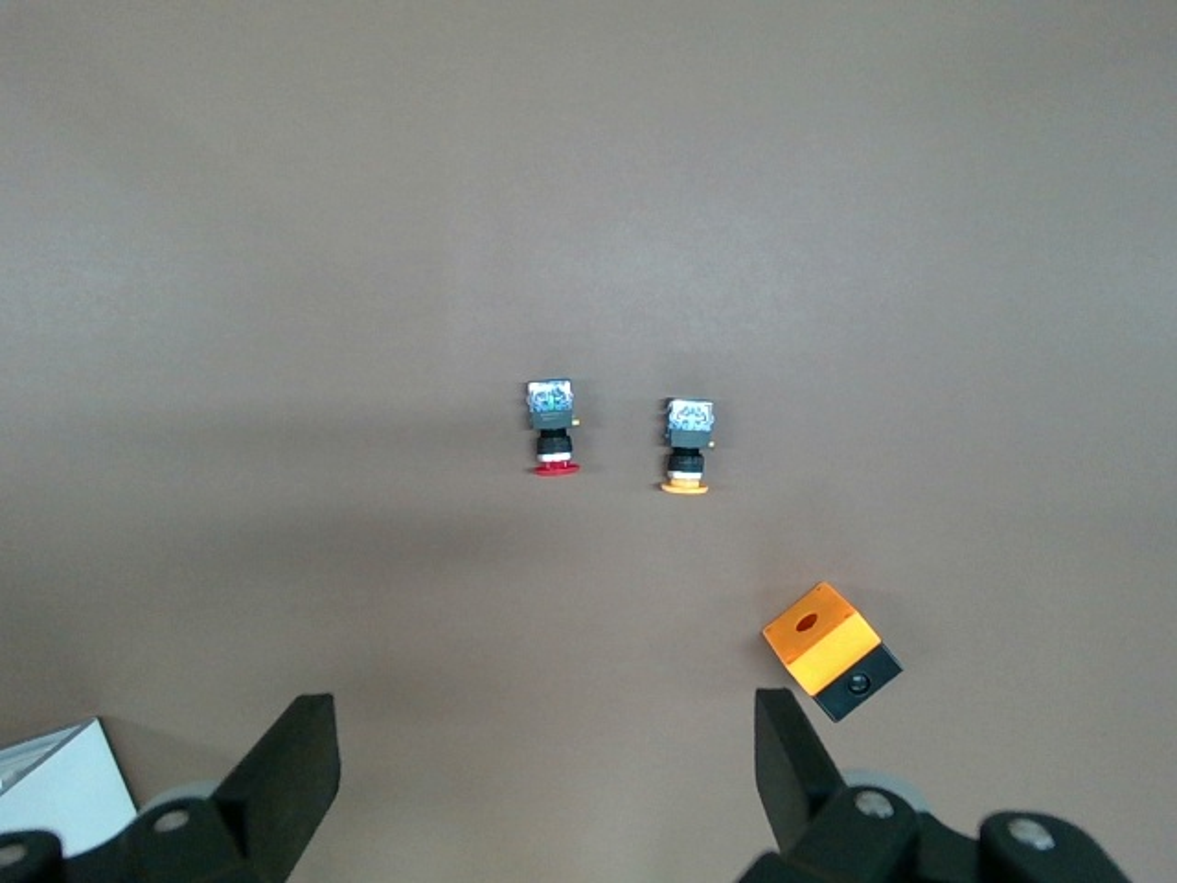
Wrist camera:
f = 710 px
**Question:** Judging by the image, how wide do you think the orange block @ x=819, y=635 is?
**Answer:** 6.9 cm

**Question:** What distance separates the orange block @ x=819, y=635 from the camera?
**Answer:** 56.1 cm

